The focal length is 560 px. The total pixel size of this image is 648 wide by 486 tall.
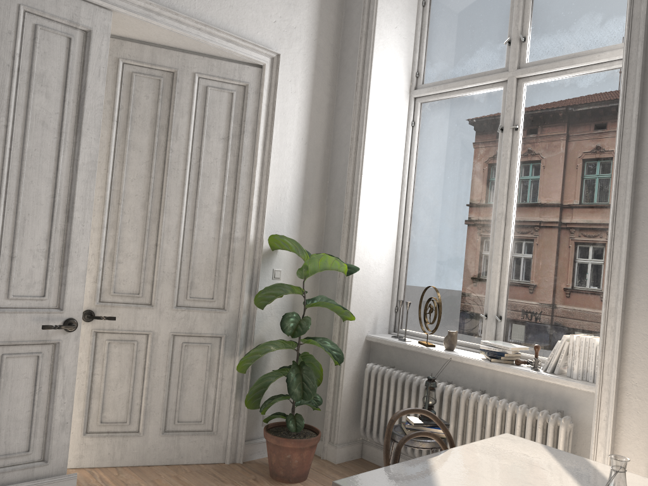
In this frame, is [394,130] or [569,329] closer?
[569,329]

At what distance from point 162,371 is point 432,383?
70.4 inches

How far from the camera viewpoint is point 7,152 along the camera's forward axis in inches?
115

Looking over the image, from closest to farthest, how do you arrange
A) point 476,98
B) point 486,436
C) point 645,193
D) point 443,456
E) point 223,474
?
point 443,456 < point 645,193 < point 486,436 < point 223,474 < point 476,98

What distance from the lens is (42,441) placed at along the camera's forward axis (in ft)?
10.3

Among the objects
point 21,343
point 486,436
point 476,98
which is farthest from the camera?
point 476,98

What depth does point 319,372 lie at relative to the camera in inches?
158

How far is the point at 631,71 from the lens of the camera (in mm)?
2835

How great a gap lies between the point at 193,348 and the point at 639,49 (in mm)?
3176

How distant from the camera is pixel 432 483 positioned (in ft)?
6.14

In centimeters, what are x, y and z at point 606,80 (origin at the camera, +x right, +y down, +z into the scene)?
(173, -102, 343)

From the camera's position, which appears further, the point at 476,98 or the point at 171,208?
the point at 476,98

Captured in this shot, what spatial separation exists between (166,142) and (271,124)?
29.2 inches

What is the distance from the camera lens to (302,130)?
13.9ft

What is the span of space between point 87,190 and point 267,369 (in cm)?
180

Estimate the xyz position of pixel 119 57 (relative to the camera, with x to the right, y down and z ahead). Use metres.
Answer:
(-1.33, -1.24, 3.67)

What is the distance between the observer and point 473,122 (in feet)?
13.4

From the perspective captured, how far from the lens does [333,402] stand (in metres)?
4.20

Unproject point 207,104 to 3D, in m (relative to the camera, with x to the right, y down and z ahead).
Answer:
(-0.80, -0.99, 3.87)

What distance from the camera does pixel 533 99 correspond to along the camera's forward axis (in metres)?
3.77

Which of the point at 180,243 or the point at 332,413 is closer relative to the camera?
the point at 180,243

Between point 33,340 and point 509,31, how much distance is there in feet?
11.9

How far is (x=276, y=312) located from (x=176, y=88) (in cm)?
172
